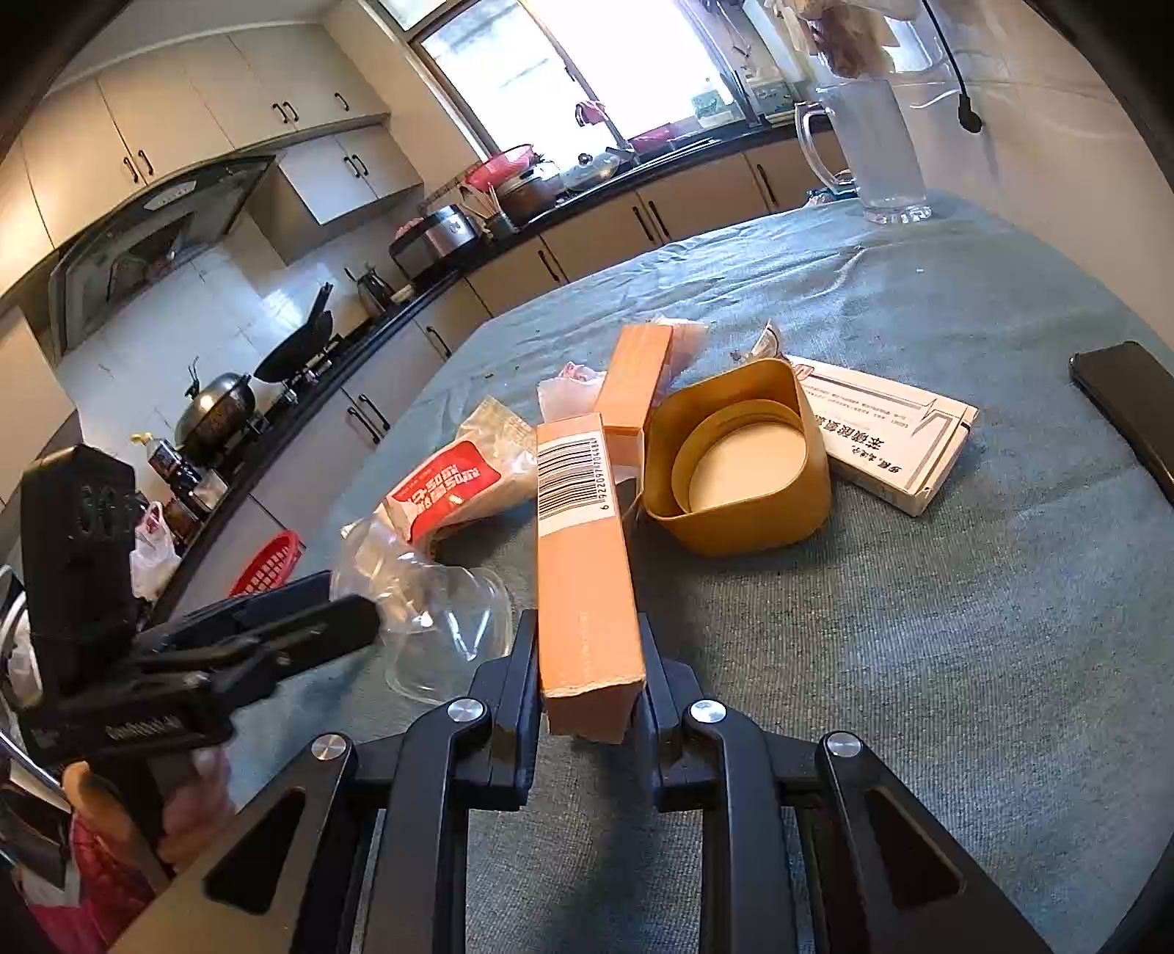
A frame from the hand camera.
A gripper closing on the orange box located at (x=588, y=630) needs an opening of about 22 millimetres.
